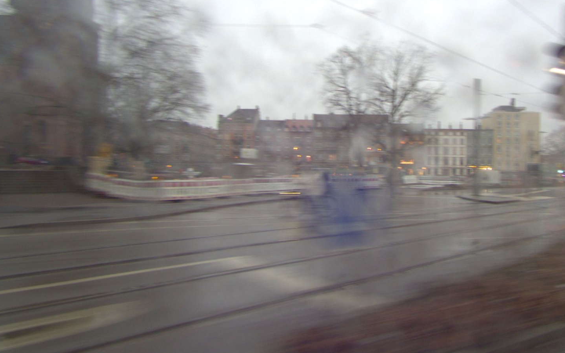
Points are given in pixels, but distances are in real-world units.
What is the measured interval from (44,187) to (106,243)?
4.68 metres

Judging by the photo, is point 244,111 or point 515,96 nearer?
point 515,96

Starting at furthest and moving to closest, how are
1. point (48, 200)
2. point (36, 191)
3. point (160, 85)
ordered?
point (160, 85)
point (36, 191)
point (48, 200)

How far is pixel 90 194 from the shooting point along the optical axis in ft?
72.5

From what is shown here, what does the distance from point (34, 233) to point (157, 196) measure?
1172 centimetres

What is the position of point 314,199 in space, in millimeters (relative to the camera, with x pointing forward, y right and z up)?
(3072, 257, -175)

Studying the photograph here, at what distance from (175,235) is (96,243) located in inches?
191

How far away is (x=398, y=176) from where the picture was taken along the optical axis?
108 inches

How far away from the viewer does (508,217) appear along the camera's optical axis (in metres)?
4.13

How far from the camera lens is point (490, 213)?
4268 mm

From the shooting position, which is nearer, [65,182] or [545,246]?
[545,246]

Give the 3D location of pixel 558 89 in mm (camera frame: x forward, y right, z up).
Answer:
(5274, 4044, 1222)

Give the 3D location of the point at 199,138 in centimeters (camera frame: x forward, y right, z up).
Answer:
(2134, -441, 201)

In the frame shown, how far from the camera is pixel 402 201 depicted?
106 inches

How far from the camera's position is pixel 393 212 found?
269cm

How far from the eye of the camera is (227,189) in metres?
23.8

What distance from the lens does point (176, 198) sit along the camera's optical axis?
20.8 metres

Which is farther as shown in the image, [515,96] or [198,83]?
[198,83]

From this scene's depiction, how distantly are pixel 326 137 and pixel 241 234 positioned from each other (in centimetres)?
2301

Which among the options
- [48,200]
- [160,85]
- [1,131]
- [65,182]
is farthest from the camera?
[160,85]

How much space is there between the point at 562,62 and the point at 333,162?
4571 mm

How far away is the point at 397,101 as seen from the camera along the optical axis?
5730 cm

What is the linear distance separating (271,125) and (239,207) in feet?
18.4
